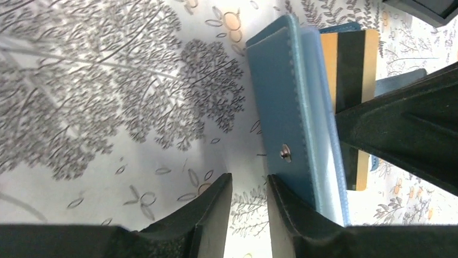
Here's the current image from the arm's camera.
lateral correction for the blue card holder at pixel (x=285, y=52) - Right
the blue card holder at pixel (x=285, y=52) distance along gripper axis - 14mm
